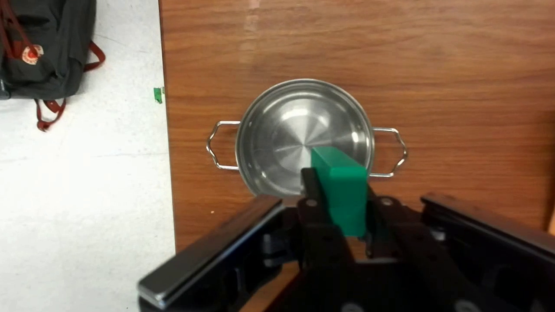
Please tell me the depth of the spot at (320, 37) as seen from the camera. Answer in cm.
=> 24.0 centimetres
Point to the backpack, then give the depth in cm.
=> (44, 47), 90.8 centimetres
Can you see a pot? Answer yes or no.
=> yes
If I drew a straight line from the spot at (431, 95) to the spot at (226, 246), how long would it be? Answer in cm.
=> 20.6 centimetres
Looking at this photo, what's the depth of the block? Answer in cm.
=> 14.2 centimetres
